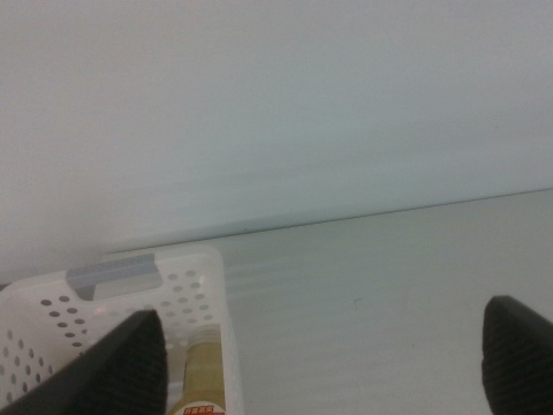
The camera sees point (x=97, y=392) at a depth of 3.4 in.
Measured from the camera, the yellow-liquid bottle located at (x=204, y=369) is 18.9 in away.
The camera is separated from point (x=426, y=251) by 22.6 in.
